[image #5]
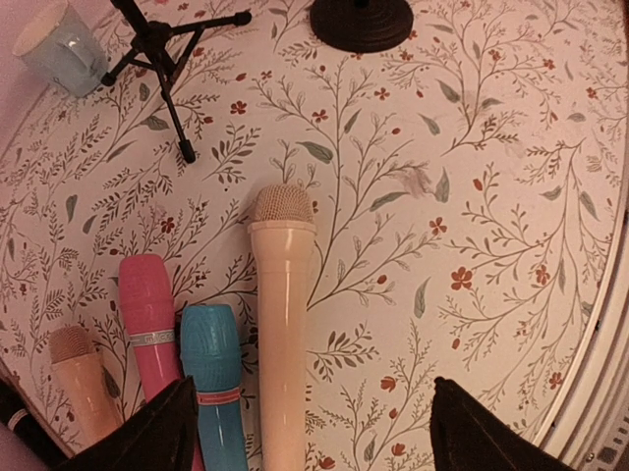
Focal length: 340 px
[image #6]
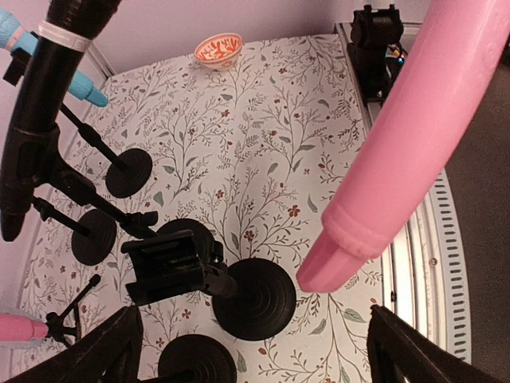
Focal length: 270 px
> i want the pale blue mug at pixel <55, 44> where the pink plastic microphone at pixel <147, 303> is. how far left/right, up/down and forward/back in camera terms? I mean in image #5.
right 142 mm, then down 245 mm, then back 14 mm
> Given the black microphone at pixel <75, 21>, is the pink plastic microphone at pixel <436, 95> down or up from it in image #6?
down
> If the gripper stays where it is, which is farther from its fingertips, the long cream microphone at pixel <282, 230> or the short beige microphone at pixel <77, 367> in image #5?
the short beige microphone
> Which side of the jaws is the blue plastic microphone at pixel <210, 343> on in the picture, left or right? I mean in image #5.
left
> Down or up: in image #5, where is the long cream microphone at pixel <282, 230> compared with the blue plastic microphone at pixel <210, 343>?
up
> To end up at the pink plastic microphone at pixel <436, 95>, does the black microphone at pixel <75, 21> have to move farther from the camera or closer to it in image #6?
closer
